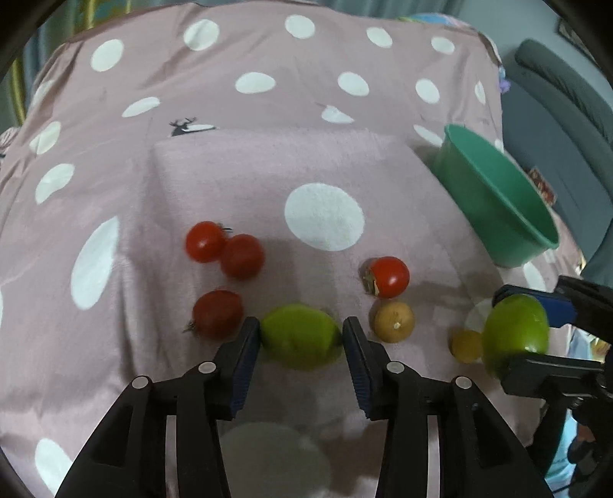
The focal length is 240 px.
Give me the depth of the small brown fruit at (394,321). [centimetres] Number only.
13.2

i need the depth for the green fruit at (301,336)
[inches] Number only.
4.0

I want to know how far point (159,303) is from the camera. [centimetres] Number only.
12.1

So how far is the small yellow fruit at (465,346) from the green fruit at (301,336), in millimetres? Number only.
125

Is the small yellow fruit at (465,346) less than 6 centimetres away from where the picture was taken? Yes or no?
no

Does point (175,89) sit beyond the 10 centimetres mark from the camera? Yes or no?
yes

